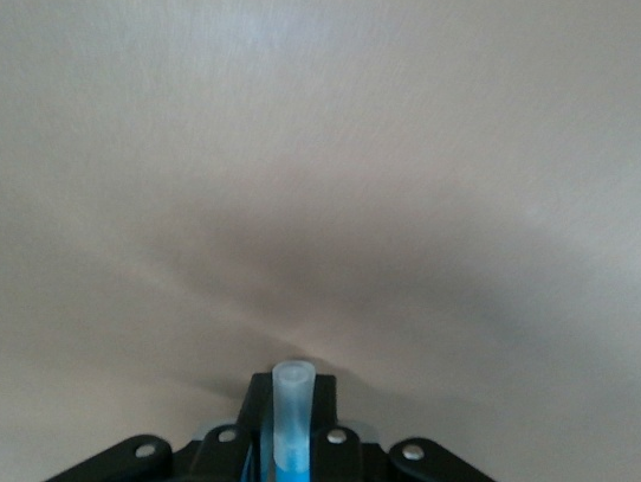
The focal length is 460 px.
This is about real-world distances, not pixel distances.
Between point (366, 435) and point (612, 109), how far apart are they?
14.3cm

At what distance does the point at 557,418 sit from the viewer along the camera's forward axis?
6.80 inches

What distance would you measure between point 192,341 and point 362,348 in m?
0.062

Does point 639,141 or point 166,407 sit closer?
point 639,141

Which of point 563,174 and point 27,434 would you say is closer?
point 563,174

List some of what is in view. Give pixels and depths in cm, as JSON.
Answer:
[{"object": "blue marker", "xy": [290, 462], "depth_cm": 15.5}]

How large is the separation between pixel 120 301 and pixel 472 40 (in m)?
0.149

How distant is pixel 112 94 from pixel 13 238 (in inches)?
2.46

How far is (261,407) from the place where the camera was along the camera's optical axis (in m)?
0.137

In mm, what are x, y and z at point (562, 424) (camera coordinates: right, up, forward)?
(93, -70, 173)

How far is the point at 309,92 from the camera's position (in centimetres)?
14.8

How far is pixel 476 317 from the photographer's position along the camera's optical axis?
164 mm

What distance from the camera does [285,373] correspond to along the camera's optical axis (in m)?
0.153

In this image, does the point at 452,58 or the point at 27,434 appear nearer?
the point at 452,58

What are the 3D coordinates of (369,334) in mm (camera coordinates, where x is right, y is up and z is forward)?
(18, -34, 166)

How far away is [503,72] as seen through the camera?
5.74 inches

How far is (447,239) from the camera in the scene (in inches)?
6.23

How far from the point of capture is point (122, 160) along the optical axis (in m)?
0.154
